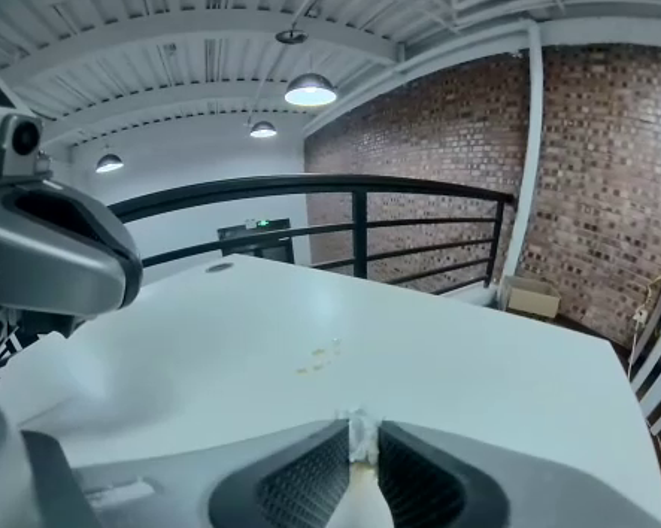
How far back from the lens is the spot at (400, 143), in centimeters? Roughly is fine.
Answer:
279
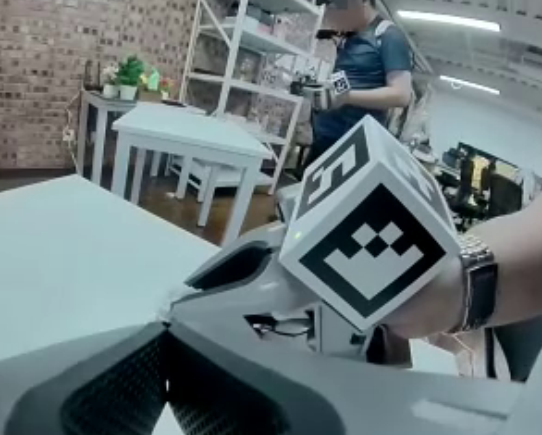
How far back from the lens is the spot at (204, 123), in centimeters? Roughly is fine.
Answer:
127
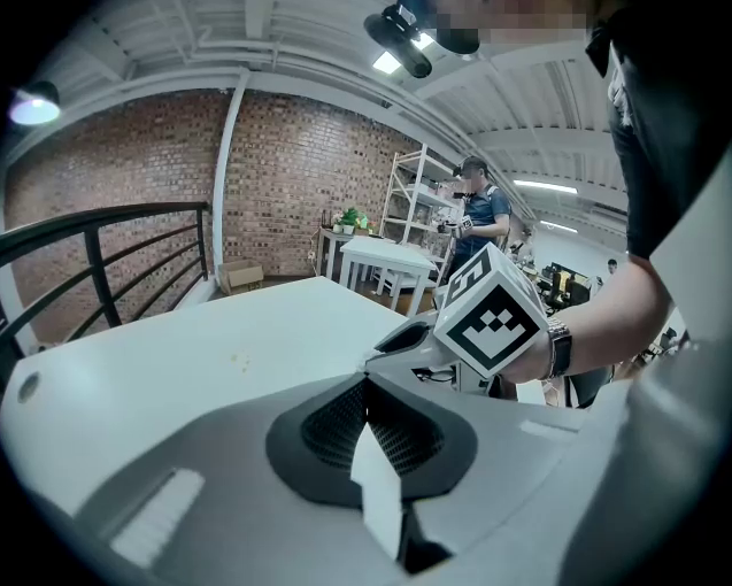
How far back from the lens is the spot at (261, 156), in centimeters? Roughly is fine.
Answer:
146
